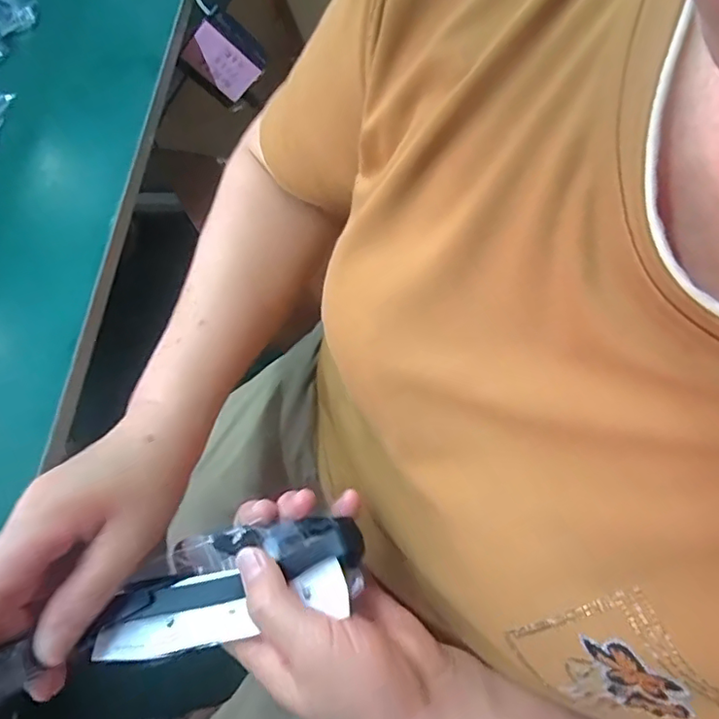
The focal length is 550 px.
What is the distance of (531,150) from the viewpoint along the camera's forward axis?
0.182 m

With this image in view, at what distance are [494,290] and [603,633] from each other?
13.0 centimetres

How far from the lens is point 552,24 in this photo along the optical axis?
6.77 inches

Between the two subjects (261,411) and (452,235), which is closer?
(452,235)

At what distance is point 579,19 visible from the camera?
166 millimetres

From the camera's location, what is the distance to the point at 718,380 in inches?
6.41

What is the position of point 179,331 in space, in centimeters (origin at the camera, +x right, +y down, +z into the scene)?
(-11.9, -1.9, 35.6)

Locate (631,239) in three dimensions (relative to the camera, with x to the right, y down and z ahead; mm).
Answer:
(79, -36, 164)

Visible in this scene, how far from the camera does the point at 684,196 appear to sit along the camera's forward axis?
0.512 feet

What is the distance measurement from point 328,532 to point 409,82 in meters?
0.220

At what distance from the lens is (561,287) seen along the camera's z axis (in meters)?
0.189

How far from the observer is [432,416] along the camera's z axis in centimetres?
25.6

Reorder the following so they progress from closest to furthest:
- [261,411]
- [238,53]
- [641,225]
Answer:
[641,225] → [261,411] → [238,53]

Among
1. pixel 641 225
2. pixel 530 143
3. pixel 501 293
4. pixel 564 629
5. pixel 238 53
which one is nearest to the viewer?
pixel 641 225

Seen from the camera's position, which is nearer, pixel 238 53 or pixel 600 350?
pixel 600 350

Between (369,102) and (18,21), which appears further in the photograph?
(18,21)

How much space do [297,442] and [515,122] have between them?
1.165ft

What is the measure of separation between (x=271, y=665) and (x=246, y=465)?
0.735 feet

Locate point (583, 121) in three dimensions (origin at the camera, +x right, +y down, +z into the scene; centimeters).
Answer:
(6.8, -7.3, 16.7)

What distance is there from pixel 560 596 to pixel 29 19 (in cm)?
69.6

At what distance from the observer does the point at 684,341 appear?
0.166 m

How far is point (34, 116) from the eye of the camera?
48.5cm

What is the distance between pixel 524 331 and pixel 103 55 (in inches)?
21.09
